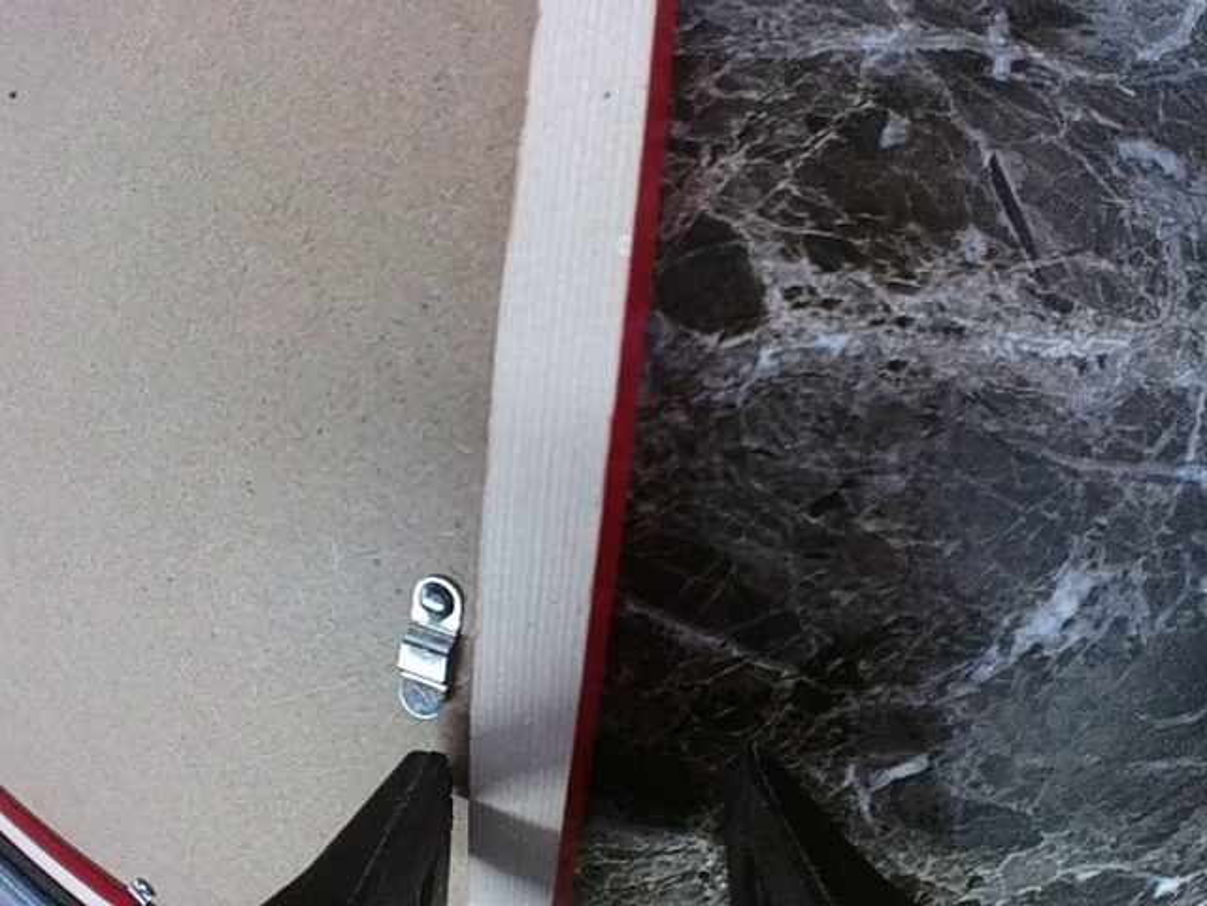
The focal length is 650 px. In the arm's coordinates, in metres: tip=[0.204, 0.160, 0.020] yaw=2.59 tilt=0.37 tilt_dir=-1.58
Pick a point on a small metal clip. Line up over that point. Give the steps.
Small metal clip: pixel (438, 604)
Spot straight below the gripper: (588, 782)
Error right in the image ≈ -0.024 m
Error up in the image ≈ 0.029 m
Image right, in the arm's axes = (cos(yaw), sin(yaw)) = (cos(2.59), sin(2.59)) = (-0.852, 0.524)
Image up, in the arm's axes = (-sin(yaw), cos(yaw)) = (-0.524, -0.852)
Move = error right × image right + error up × image up = -0.024 × (-0.852, 0.524) + 0.029 × (-0.524, -0.852) = (0.005, -0.037) m
New position = tip + move = (0.204, 0.160) + (0.005, -0.037) = (0.209, 0.123) m
Length of the move = √(0.005² + (-0.037)²) = 0.037 m
Lined up before moving (within 0.02 m)? 0.037 ≥ 0.02, so no
